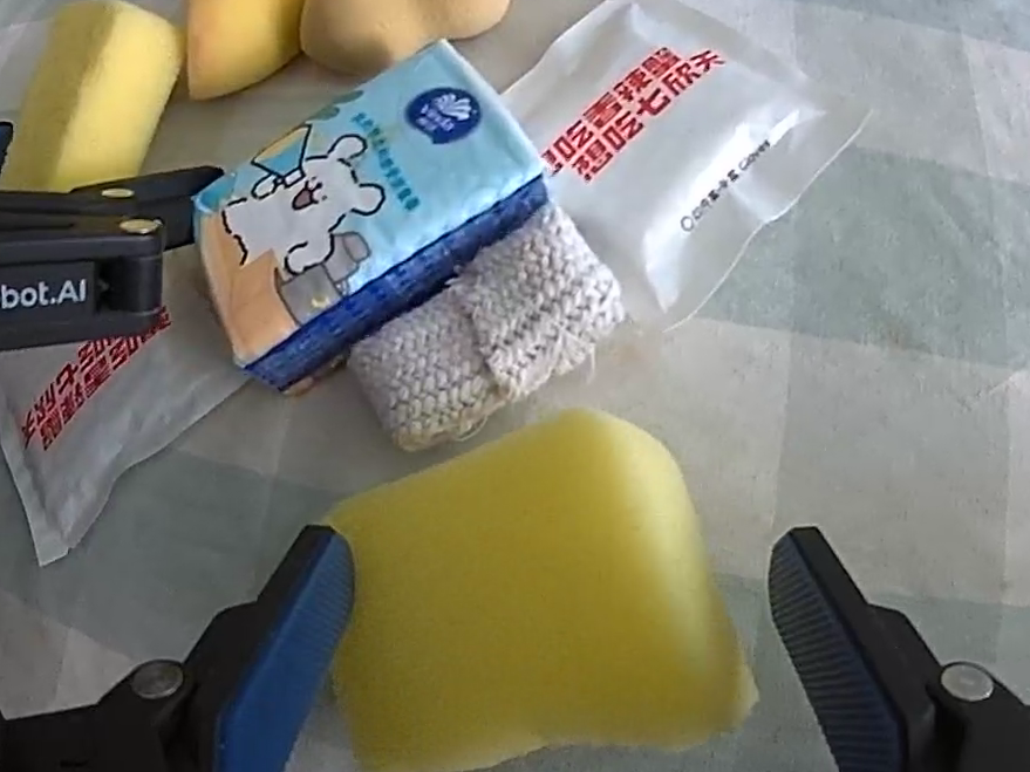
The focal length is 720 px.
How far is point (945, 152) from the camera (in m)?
0.161
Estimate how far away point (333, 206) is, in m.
0.139
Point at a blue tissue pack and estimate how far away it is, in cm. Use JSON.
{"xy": [370, 203], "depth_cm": 13.8}
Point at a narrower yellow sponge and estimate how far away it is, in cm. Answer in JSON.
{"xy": [533, 583], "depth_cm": 11.1}
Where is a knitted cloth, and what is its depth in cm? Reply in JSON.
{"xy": [533, 303], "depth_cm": 13.4}
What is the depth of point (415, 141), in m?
0.143
